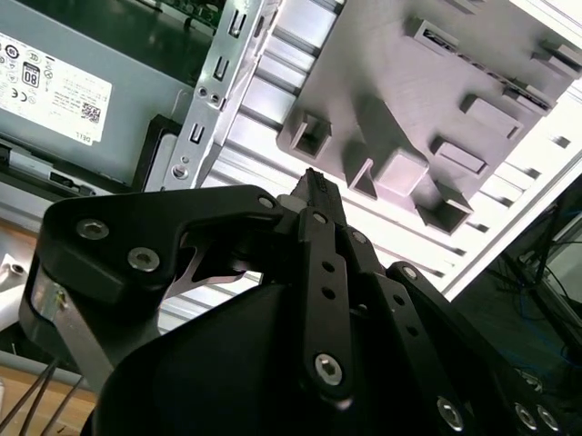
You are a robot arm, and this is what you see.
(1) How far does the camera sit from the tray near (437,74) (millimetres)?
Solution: Around 328 mm.
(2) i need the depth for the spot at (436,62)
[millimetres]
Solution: The spot at (436,62) sits about 323 mm away.
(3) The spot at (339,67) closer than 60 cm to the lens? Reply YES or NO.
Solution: YES.
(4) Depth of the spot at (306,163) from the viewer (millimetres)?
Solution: The spot at (306,163) sits about 383 mm away.
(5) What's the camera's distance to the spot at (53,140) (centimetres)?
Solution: That's 21.5 cm.
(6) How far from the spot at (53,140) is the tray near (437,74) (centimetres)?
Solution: It's about 31.2 cm.
